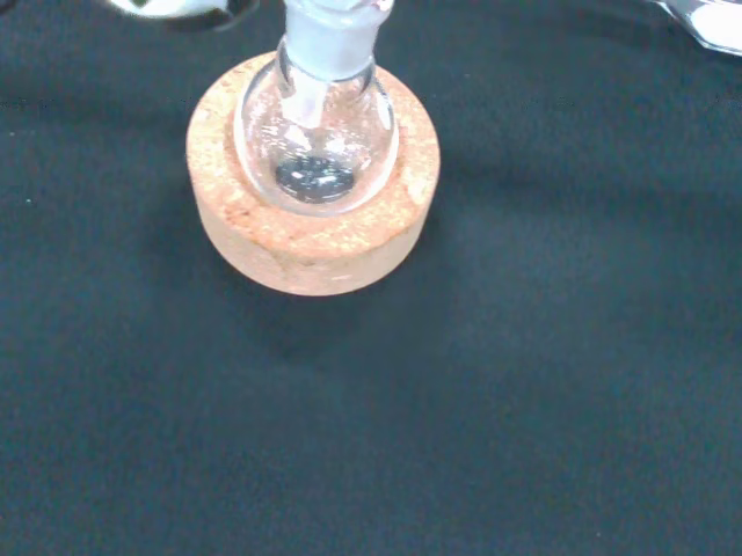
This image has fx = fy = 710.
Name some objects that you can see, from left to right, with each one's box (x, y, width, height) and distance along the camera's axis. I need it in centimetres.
1. round cork ring stand: [187, 53, 252, 244]; 20.4 cm
2. clear glass object: [234, 0, 165, 217]; 20.0 cm

